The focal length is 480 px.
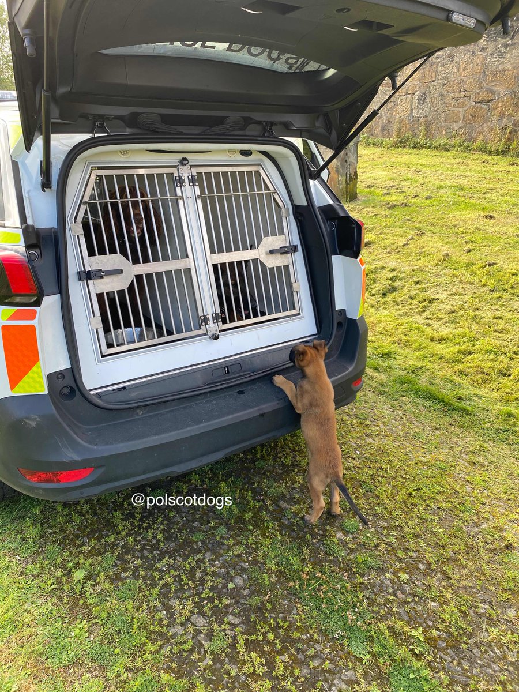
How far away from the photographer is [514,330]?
191 inches

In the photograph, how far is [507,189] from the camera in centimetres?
812

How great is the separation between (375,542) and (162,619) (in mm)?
1202

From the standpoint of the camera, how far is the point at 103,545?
2.61m

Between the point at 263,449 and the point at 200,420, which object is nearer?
the point at 200,420

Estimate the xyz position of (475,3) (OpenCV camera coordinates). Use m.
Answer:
(0.87, -1.38, 1.92)

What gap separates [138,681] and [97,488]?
809 mm

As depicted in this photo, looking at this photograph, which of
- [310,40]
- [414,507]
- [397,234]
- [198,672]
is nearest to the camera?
[198,672]

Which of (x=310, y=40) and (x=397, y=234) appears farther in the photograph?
(x=397, y=234)

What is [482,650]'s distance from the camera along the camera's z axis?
2.12m

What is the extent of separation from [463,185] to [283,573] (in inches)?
316

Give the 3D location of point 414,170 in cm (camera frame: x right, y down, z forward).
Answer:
(315, -357, 973)

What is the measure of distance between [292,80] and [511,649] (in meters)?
3.17

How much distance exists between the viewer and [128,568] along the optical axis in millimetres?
2475

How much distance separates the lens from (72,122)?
8.04ft

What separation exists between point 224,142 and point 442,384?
9.34ft

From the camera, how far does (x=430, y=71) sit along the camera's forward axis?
1042cm

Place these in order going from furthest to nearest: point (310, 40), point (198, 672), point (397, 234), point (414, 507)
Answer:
point (397, 234)
point (414, 507)
point (310, 40)
point (198, 672)

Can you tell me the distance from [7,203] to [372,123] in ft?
38.9

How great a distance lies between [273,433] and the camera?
2746 mm

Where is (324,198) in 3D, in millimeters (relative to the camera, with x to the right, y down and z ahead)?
(453, -1028, 3338)

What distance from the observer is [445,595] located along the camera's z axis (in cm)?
237
